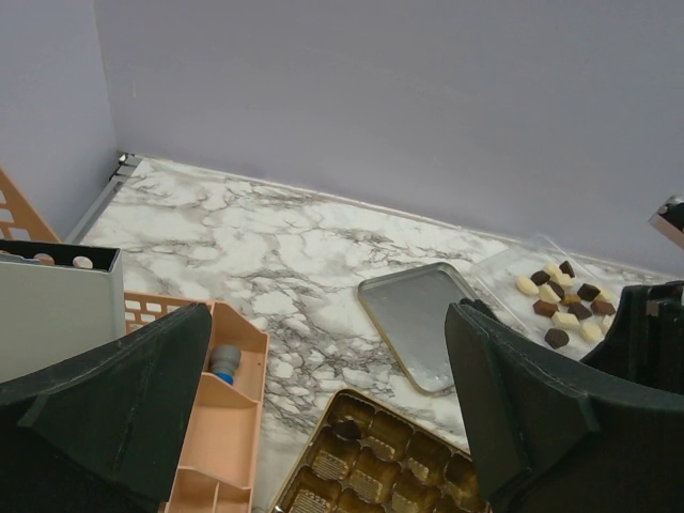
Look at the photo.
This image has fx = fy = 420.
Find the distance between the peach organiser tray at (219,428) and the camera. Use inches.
16.0
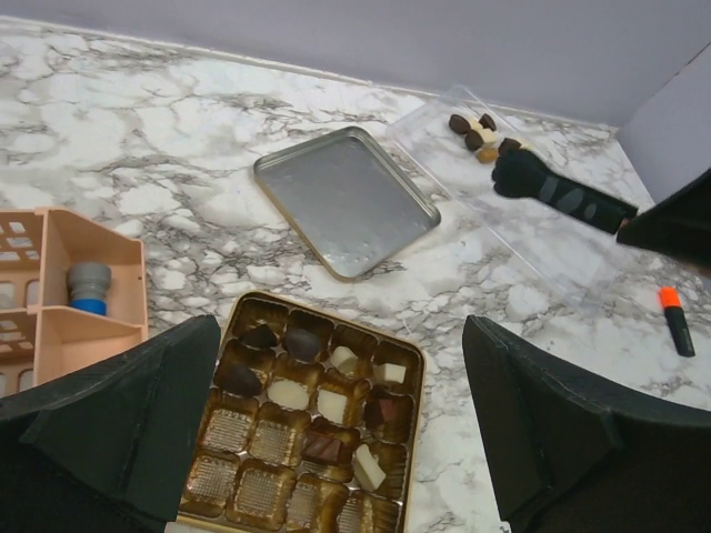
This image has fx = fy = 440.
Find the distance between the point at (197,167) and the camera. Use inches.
19.5
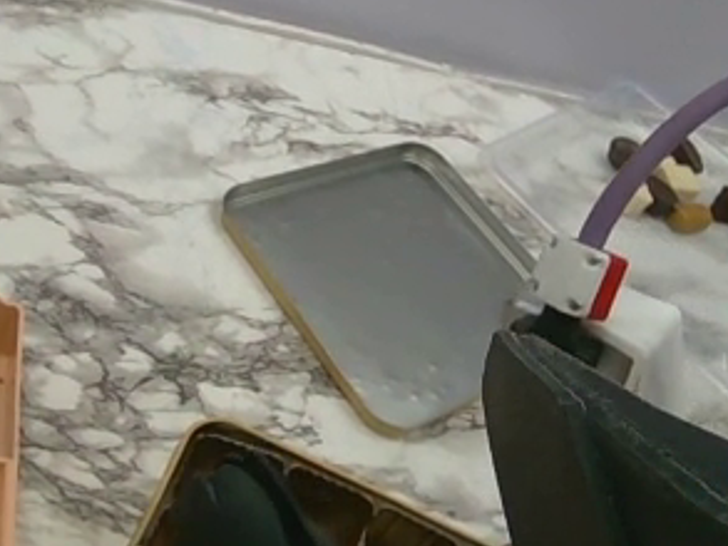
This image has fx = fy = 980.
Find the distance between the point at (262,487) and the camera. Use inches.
13.8
